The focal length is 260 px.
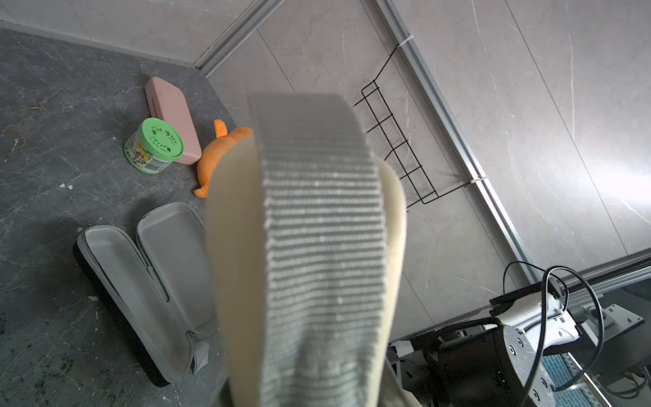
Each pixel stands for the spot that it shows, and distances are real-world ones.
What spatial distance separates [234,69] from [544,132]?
2.681 feet

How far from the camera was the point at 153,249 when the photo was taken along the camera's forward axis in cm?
35.2

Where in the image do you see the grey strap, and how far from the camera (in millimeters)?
[322, 212], 51 millimeters

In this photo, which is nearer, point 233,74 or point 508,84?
point 508,84

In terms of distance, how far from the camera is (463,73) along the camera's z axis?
0.65m

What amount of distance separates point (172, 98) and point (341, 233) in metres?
0.56

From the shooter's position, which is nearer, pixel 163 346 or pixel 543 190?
pixel 163 346

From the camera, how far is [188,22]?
54.8 centimetres

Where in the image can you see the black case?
[119,279]

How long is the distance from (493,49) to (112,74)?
78.9 cm

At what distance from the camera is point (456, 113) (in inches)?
26.53

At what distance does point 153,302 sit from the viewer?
0.32 meters

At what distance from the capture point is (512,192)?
710mm

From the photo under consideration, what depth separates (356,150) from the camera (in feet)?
0.18

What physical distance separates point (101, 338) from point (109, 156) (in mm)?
227

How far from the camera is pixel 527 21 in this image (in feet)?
1.95

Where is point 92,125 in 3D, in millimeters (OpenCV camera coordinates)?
(-333, -105, 351)

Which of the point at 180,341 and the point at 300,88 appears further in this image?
the point at 300,88

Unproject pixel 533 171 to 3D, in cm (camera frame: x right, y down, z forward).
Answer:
(51.9, -7.6, 68.6)
